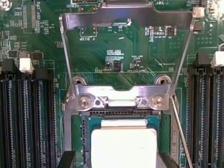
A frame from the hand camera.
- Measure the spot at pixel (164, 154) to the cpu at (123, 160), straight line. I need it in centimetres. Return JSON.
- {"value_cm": 2.7}
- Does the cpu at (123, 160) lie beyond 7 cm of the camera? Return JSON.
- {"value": true}
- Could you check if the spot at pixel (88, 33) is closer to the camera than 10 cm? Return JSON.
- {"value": false}
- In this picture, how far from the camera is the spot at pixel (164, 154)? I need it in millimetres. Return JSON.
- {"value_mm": 152}
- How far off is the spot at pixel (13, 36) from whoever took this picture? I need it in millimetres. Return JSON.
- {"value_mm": 164}
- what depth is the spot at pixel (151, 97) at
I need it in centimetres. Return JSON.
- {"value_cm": 16.1}
